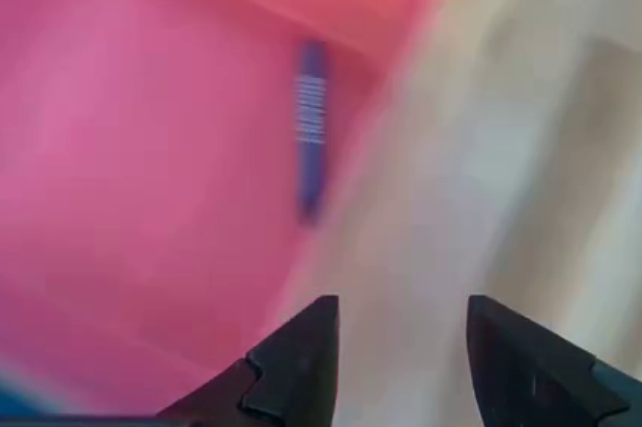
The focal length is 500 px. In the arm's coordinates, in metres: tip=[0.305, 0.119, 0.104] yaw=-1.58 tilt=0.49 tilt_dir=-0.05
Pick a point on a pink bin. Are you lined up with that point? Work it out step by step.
Pink bin: at (93, 237)
Going straight down, the gripper lands at: (383, 314)
Gap right in the image ≈ -0.132 m
Gap up in the image ≈ 0.035 m
Image right, in the arm's axes = (cos(yaw), sin(yaw)) = (cos(-1.58), sin(-1.58)) = (-0.009, -1.000)
Image up, in the arm's axes = (-sin(yaw), cos(yaw)) = (1.000, -0.009)
Move = gap right * image right + gap up * image up = -0.132 * (-0.009, -1.000) + 0.035 * (1.000, -0.009) = (0.036, 0.132) m
Target = tip + move = (0.305, 0.119) + (0.036, 0.132) = (0.341, 0.251) m
Distance to move = sqrt(0.036^2 + 0.132^2) = 0.137 m
Lined up (within 0.02 m)? 0.137 >= 0.02, so no
